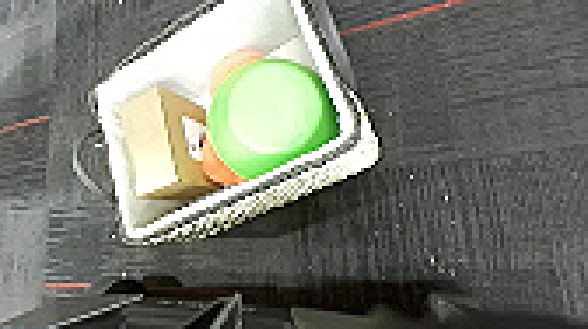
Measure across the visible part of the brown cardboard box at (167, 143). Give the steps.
Real size ≈ 10.9 cm
Edges: (129, 149), (198, 139)
Apparent size = √((198 − 129)² + (149 − 139)²) = 70 px
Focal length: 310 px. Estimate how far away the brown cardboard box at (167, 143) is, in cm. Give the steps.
Distance = focal length × real size / apparent size = 310 × 10.9 / 70 = 48.3 cm
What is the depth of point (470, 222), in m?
0.431
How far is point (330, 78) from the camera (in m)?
0.362
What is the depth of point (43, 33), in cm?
92.3
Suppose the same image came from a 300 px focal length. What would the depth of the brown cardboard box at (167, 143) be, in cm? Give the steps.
Distance = focal length × real size / apparent size = 300 × 10.9 / 70 = 46.7 cm
